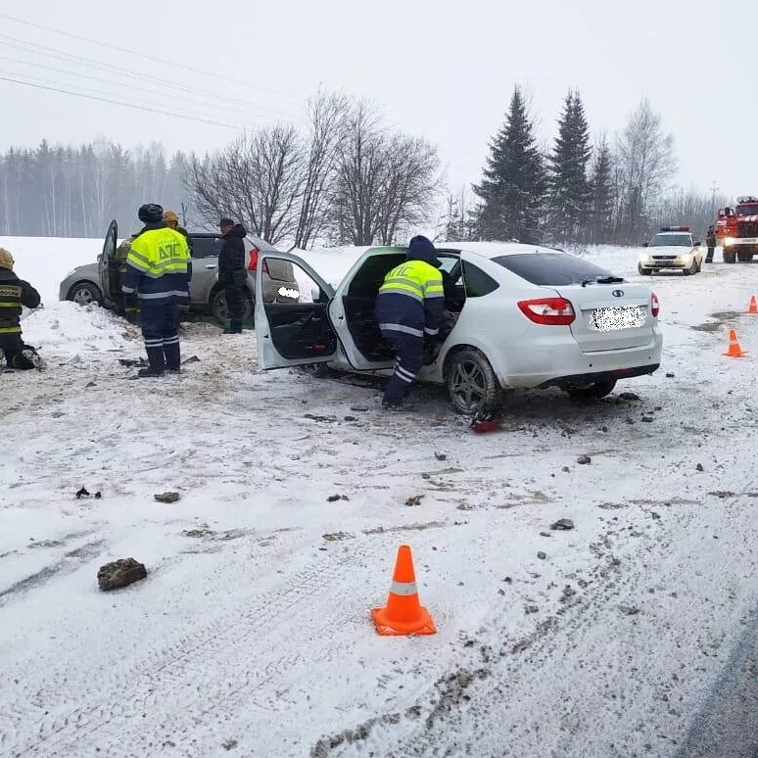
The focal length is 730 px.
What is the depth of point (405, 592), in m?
3.057
